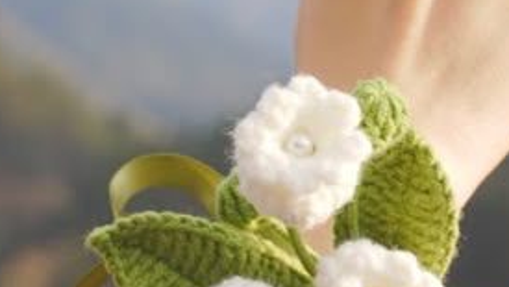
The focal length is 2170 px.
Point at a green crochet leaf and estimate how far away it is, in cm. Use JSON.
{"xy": [191, 263], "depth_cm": 50.0}
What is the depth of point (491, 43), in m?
0.506
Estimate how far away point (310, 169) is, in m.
0.475
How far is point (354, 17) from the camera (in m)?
0.514
